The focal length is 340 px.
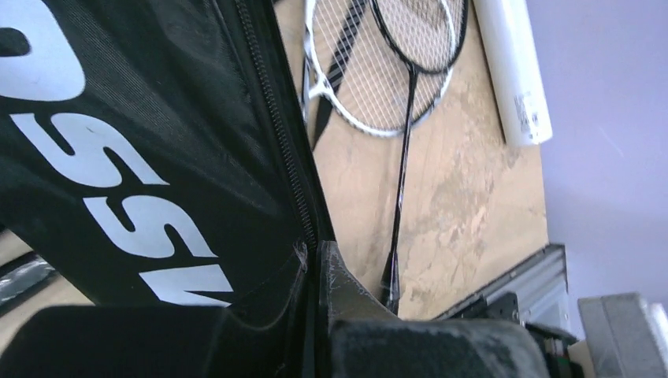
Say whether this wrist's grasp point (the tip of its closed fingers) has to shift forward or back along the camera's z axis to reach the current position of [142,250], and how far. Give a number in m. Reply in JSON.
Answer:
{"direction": "forward", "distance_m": 0.032}

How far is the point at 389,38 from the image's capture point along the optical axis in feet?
1.197

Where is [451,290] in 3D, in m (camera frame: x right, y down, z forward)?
(0.157, 0.137, 0.469)

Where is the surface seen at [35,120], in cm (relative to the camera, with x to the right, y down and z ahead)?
(-13.6, -3.2, 15.0)

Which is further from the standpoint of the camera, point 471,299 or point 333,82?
point 471,299

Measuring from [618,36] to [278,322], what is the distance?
2.237 ft

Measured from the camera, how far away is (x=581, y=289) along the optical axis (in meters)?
0.646

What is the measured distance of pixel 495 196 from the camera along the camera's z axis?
1.738 ft

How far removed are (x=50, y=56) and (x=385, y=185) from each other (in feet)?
1.027

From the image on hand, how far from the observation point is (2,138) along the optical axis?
0.152 metres

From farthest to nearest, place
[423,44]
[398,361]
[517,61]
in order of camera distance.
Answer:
1. [517,61]
2. [423,44]
3. [398,361]

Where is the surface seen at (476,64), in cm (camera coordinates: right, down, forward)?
(20.4, -18.8, 49.7)

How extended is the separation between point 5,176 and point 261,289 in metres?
0.155

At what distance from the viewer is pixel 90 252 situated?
0.587ft

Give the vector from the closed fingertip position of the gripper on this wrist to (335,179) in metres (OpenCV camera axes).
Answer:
(0.004, -0.038, 0.207)

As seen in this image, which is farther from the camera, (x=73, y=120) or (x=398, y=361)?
(x=73, y=120)

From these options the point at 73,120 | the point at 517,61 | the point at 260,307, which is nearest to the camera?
the point at 260,307

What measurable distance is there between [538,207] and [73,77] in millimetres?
673

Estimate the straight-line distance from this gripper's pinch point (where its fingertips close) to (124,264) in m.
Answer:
0.116

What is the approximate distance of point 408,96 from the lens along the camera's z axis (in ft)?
1.351

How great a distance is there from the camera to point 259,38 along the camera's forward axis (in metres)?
0.118

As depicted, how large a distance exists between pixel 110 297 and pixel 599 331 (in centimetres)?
24.4

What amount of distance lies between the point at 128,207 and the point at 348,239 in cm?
23.2

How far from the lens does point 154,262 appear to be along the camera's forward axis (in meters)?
0.183

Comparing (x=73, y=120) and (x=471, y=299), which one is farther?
(x=471, y=299)

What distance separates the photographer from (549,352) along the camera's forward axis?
0.176 metres

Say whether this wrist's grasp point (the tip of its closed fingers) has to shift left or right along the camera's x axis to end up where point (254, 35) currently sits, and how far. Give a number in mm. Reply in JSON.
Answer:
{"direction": "left", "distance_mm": 22}
